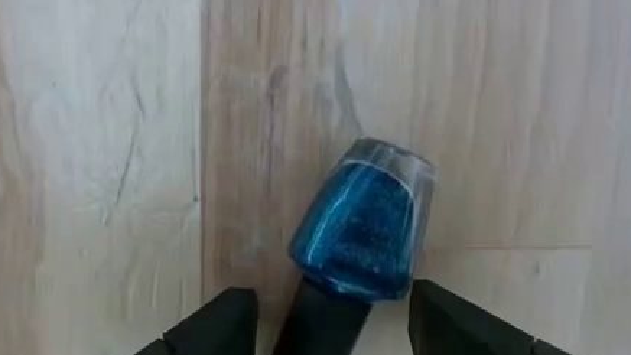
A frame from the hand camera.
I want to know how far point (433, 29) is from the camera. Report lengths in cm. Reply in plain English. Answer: Measured from the camera, point (433, 29) is 9.6 centimeters away.
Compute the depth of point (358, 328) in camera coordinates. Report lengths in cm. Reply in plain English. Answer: The range from the camera to point (358, 328) is 8.7 centimeters.
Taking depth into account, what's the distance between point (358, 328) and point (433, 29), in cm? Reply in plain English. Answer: Point (358, 328) and point (433, 29) sit about 6.0 centimeters from each other.
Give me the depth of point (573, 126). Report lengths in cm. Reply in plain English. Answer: From the viewpoint of this photo, point (573, 126) is 10.1 centimeters away.
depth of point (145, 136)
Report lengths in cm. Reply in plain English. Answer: From where the picture was taken, point (145, 136) is about 9.1 centimeters away.
